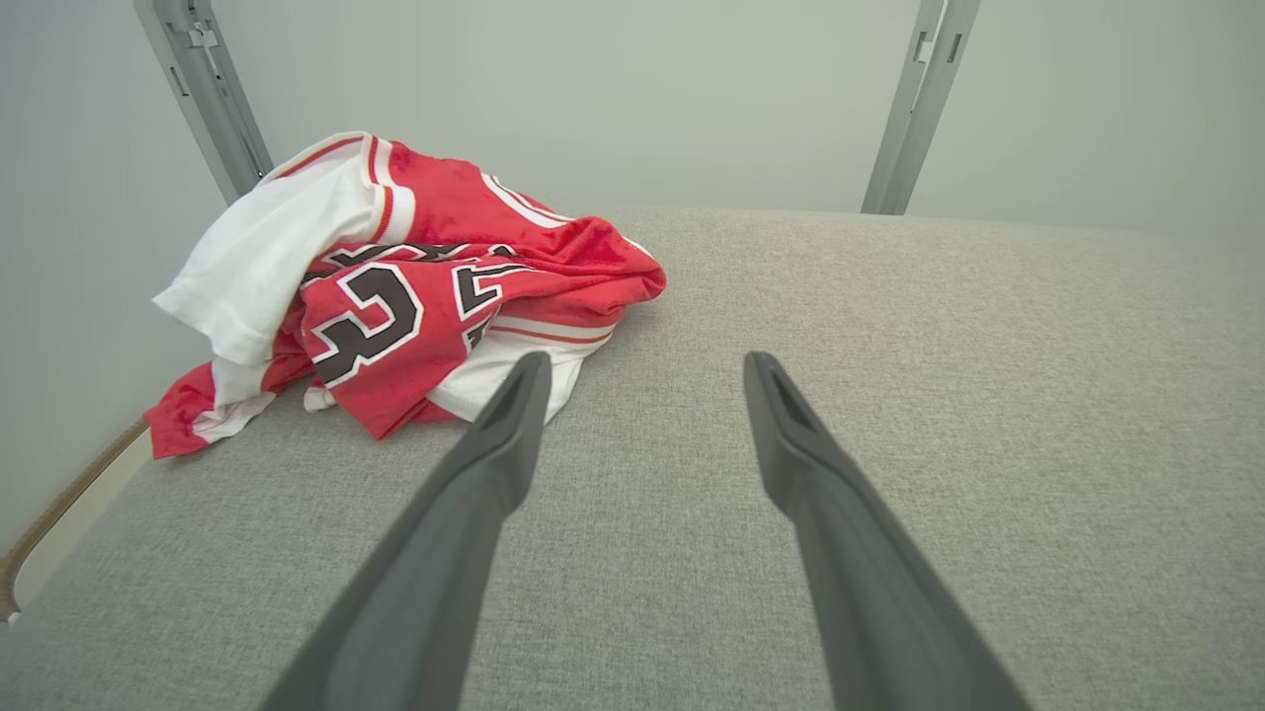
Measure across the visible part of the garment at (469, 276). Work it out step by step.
Actual size ~ 24.6 cm
Edges: (157, 303), (655, 261)
Size in the image = sqrt((655 - 157)**2 + (303 - 261)**2) = 500 px
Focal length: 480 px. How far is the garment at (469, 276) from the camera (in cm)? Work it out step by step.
Distance = focal length * actual size / size in the image = 480 * 24.6 / 500 = 23.6 cm
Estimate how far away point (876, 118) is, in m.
0.68
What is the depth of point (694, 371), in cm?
28.1
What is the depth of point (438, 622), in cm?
6.0
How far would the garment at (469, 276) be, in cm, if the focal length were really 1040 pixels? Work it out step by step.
Distance = focal length * actual size / size in the image = 1040 * 24.6 / 500 = 51.2 cm
